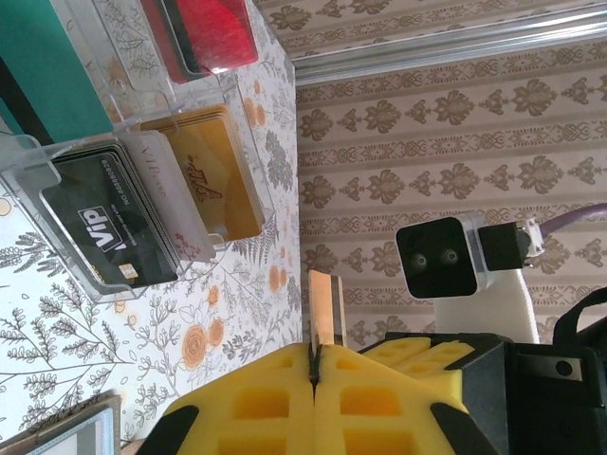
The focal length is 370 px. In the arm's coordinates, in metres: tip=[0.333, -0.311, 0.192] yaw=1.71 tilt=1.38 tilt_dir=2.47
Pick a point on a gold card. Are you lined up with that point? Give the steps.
Gold card: pixel (213, 176)
Spot straight below the gripper: left of the picture
Error right in the picture ≈ 0.094 m
Error up in the picture ≈ 0.104 m
Picture right, in the arm's axes = (cos(yaw), sin(yaw)) = (cos(1.71), sin(1.71)) = (-0.139, 0.990)
Picture up, in the arm's axes = (-sin(yaw), cos(yaw)) = (-0.990, -0.139)
Move = error right × picture right + error up × picture up = 0.094 × (-0.139, 0.990) + 0.104 × (-0.990, -0.139) = (-0.116, 0.079) m
Goal = tip + move = (0.333, -0.311) + (-0.116, 0.079) = (0.217, -0.232) m
Length of the move = √((-0.116)² + 0.079²) = 0.140 m
Lined up (within 0.02 m)? 0.140 ≥ 0.02, so no
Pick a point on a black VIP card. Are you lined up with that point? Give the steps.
Black VIP card: pixel (104, 223)
Spot straight below the gripper: left of the picture
Error right in the picture ≈ 0.066 m
Error up in the picture ≈ 0.070 m
Picture right, in the arm's axes = (cos(yaw), sin(yaw)) = (cos(1.71), sin(1.71)) = (-0.139, 0.990)
Picture up, in the arm's axes = (-sin(yaw), cos(yaw)) = (-0.990, -0.139)
Move = error right × picture right + error up × picture up = 0.066 × (-0.139, 0.990) + 0.070 × (-0.990, -0.139) = (-0.078, 0.056) m
Goal = tip + move = (0.333, -0.311) + (-0.078, 0.056) = (0.255, -0.255) m
Length of the move = √((-0.078)² + 0.056²) = 0.096 m
Lined up (within 0.02 m)? 0.096 ≥ 0.02, so no
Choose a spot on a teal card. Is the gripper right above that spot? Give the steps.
Teal card: pixel (47, 67)
Spot straight below the gripper: left of the picture
Error right in the picture ≈ 0.010 m
Error up in the picture ≈ 0.131 m
Picture right, in the arm's axes = (cos(yaw), sin(yaw)) = (cos(1.71), sin(1.71)) = (-0.139, 0.990)
Picture up, in the arm's axes = (-sin(yaw), cos(yaw)) = (-0.990, -0.139)
Move = error right × picture right + error up × picture up = 0.010 × (-0.139, 0.990) + 0.131 × (-0.990, -0.139) = (-0.131, -0.008) m
Goal = tip + move = (0.333, -0.311) + (-0.131, -0.008) = (0.202, -0.319) m
Length of the move = √((-0.131)² + (-0.008)²) = 0.131 m
Lined up (within 0.02 m)? 0.131 ≥ 0.02, so no
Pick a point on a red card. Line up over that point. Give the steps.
Red card: pixel (204, 34)
Spot straight below the gripper: left of the picture
Error right in the picture ≈ 0.053 m
Error up in the picture ≈ 0.174 m
Picture right, in the arm's axes = (cos(yaw), sin(yaw)) = (cos(1.71), sin(1.71)) = (-0.139, 0.990)
Picture up, in the arm's axes = (-sin(yaw), cos(yaw)) = (-0.990, -0.139)
Move = error right × picture right + error up × picture up = 0.053 × (-0.139, 0.990) + 0.174 × (-0.990, -0.139) = (-0.180, 0.028) m
Goal = tip + move = (0.333, -0.311) + (-0.180, 0.028) = (0.153, -0.283) m
Length of the move = √((-0.180)² + 0.028²) = 0.182 m
Lined up to begin with (within 0.02 m)? 0.182 ≥ 0.02, so no
